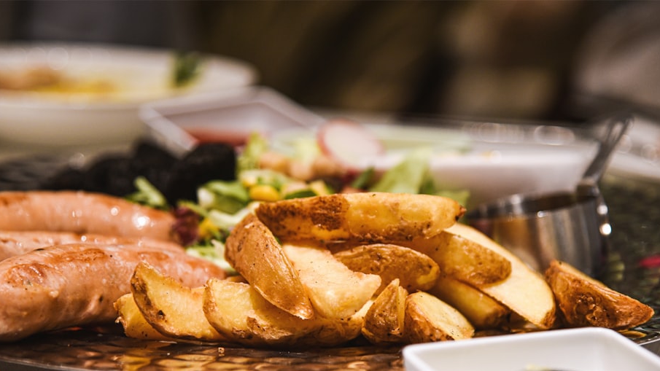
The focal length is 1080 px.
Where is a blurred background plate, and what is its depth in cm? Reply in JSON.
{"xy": [224, 118], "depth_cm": 67.7}
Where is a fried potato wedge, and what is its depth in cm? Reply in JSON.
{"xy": [359, 217], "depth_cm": 38.8}
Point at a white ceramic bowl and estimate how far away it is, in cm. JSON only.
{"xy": [483, 154], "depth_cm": 52.2}
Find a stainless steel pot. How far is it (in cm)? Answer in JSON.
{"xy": [558, 217], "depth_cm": 44.0}
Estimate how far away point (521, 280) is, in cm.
39.5
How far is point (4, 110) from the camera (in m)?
0.65
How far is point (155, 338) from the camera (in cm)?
38.0
